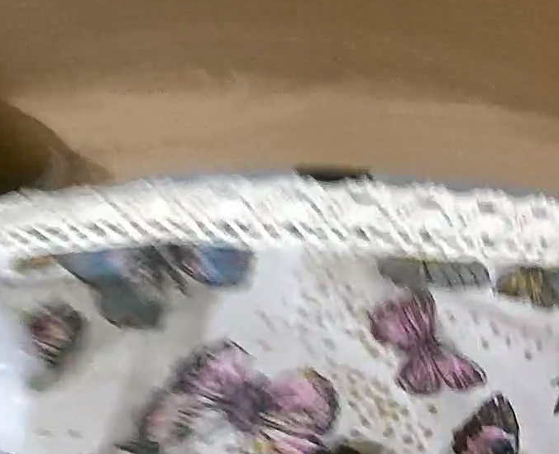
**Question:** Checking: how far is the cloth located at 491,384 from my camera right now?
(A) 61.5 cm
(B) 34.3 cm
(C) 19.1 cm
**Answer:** C

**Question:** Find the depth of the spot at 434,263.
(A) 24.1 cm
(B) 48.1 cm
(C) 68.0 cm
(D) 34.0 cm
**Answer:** A

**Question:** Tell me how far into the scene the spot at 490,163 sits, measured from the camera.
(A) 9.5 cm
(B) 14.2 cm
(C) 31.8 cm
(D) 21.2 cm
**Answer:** C

